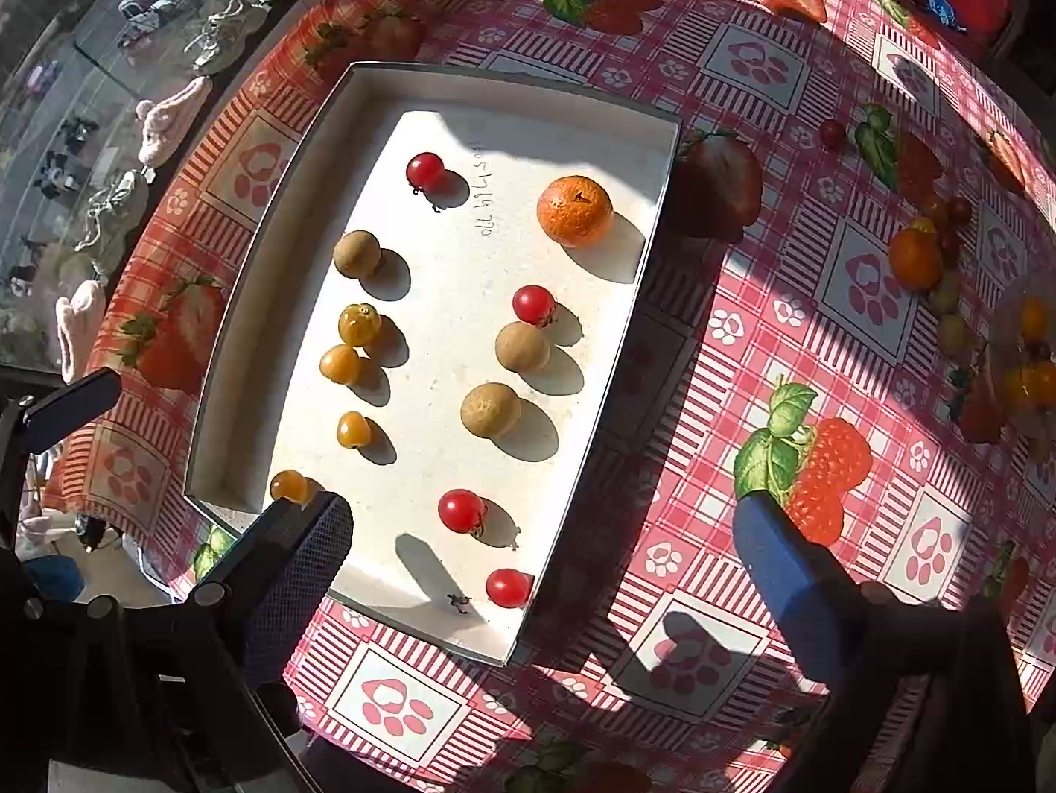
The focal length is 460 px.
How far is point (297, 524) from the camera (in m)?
0.09
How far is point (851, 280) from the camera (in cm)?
22.5
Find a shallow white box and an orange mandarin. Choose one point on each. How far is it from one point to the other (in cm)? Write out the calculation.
Shallow white box: pixel (345, 95), depth ≈ 23.7 cm
Orange mandarin: pixel (573, 211), depth ≈ 20.6 cm
Difference across the image ≈ 17.3 cm
Depth difference = 23.7 − 20.6 = 3.1 cm
Distance = √(difference across the image² + depth difference²) = √(17.3² + 3.1²) = 17.6 cm
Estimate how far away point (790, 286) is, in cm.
22.8
